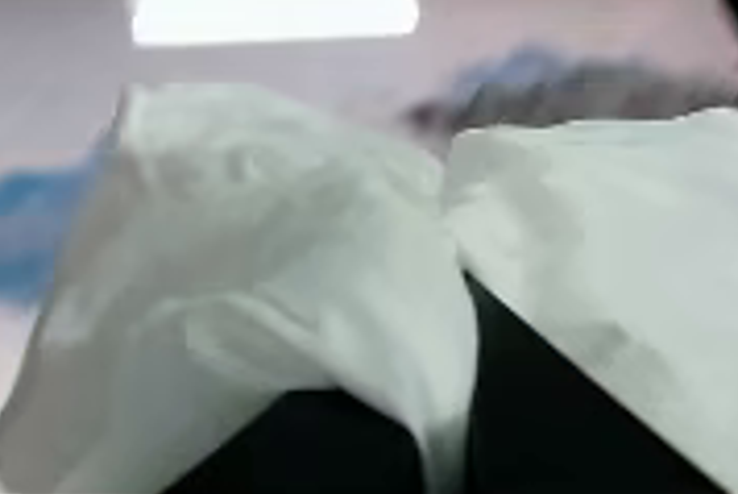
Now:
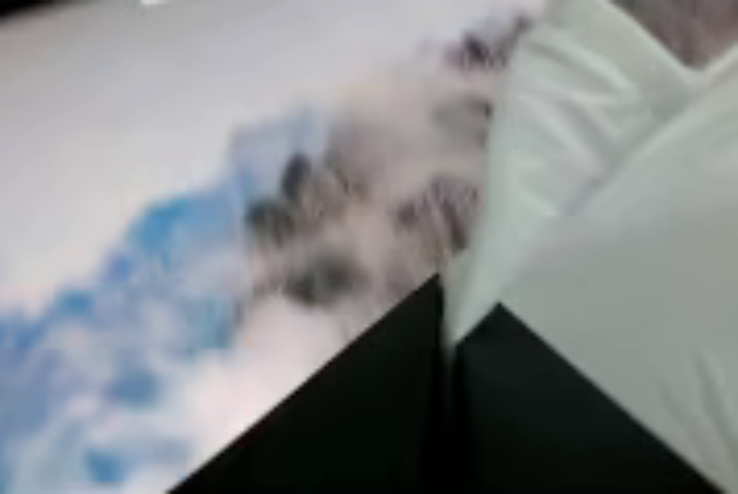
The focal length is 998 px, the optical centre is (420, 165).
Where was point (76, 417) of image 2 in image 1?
out of view
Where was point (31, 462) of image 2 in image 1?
out of view
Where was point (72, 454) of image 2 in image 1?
out of view
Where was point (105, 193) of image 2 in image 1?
[56, 124]
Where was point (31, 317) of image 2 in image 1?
out of view
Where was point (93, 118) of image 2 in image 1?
[61, 61]
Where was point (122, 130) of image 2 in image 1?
[84, 77]
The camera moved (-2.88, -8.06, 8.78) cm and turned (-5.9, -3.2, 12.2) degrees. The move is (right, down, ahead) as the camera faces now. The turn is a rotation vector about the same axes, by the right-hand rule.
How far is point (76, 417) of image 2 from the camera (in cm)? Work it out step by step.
In image 1: out of view, so can't triangulate
Depth ≈ 64.2 cm
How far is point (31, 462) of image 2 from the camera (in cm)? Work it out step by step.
In image 1: out of view, so can't triangulate
Depth ≈ 62.1 cm
